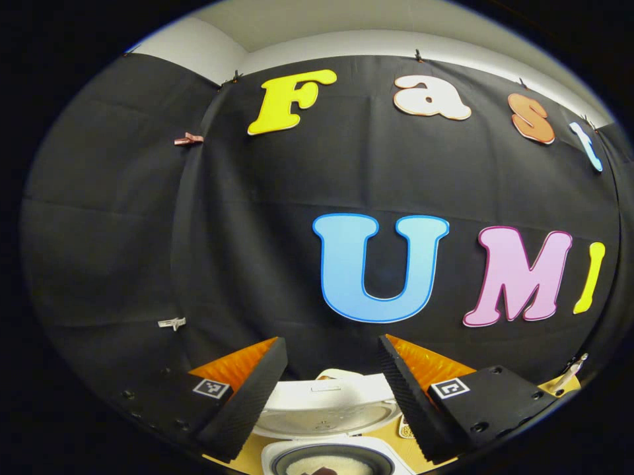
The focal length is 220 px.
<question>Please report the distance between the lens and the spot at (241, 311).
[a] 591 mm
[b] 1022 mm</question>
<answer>[a]</answer>
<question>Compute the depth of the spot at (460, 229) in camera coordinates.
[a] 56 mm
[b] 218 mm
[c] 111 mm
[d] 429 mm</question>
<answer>[d]</answer>
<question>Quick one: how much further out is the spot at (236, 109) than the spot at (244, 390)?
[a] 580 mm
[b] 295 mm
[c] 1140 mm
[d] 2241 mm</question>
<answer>[a]</answer>
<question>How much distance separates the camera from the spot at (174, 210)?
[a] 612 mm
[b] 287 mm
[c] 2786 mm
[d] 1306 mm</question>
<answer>[a]</answer>
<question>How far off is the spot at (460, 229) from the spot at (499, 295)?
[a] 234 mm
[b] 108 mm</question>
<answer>[a]</answer>
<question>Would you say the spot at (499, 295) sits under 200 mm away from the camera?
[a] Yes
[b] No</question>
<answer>[b]</answer>
